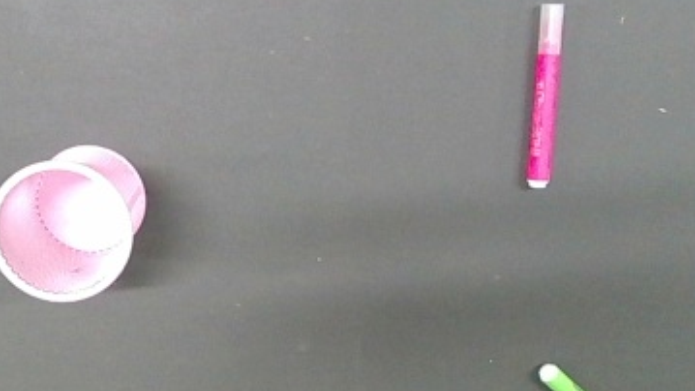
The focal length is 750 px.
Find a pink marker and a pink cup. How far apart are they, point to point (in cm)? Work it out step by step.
Pink marker: at (543, 120), depth ≈ 54.1 cm
Pink cup: at (66, 217), depth ≈ 55.2 cm
Gap across the image ≈ 35.3 cm
Depth gap = 55.2 − 54.1 = 1.1 cm
Distance = √(gap across the image² + depth gap²) = √(35.3² + 1.1²) = 35.3 cm
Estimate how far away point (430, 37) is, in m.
0.537
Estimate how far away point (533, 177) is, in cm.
55.1
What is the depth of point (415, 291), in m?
0.573
